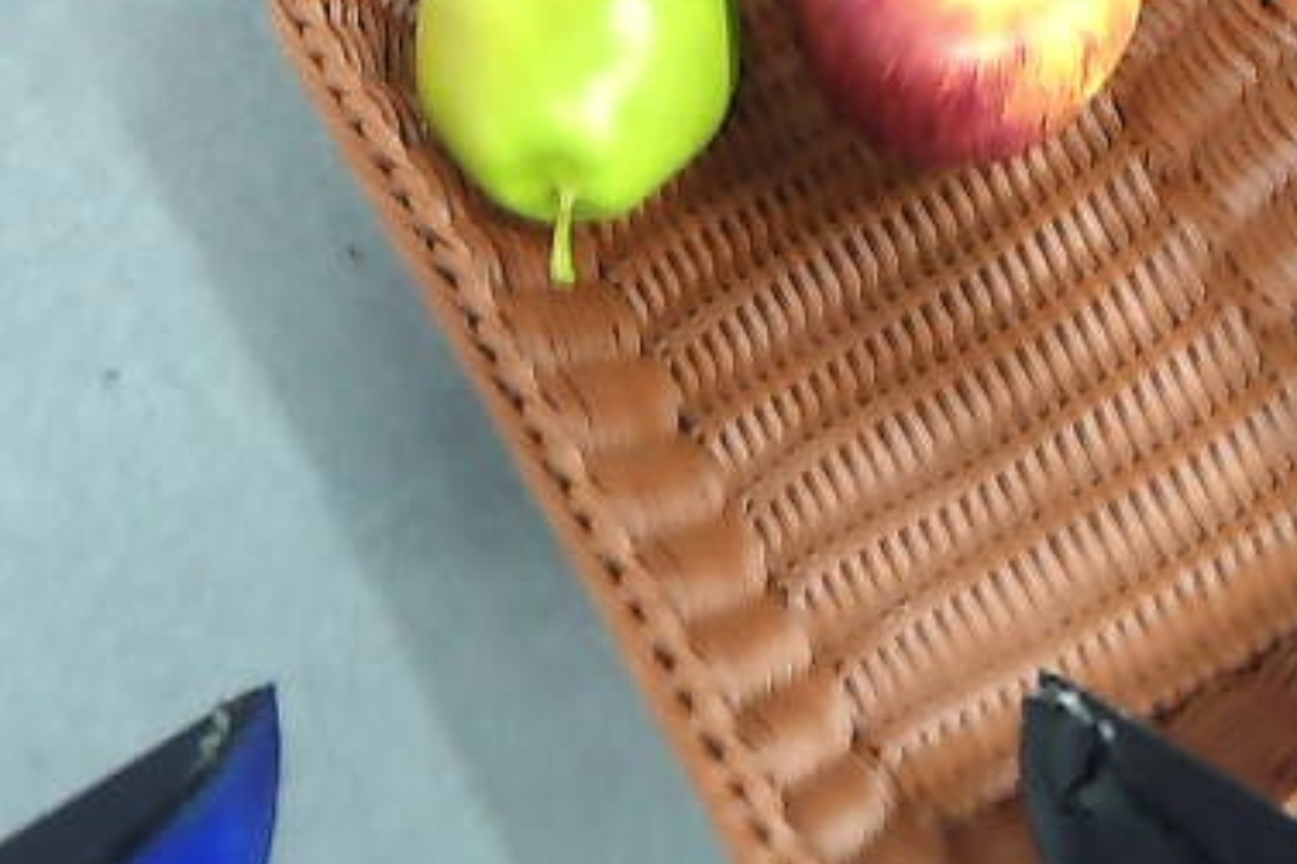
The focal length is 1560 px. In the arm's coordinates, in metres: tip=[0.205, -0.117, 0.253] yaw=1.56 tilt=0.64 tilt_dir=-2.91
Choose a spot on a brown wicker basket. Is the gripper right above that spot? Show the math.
Brown wicker basket: at (1223, 407)
Going straight down, the gripper lands at: (833, 794)
Gap right in the image ≈ 0.091 m
Gap up in the image ≈ 0.087 m
Image right, in the arm's axes = (cos(yaw), sin(yaw)) = (cos(1.56), sin(1.56)) = (0.011, 1.000)
Image up, in the arm's axes = (-sin(yaw), cos(yaw)) = (-1.000, 0.011)
Move = gap right × image right + gap up × image up = 0.091 × (0.011, 1.000) + 0.087 × (-1.000, 0.011) = (-0.086, 0.092) m
Goal = tip + move = (0.205, -0.117) + (-0.086, 0.092) = (0.119, -0.025) m
Distance to move = √((-0.086)² + 0.092²) = 0.126 m
Lined up (within 0.02 m)? 0.126 ≥ 0.02, so no
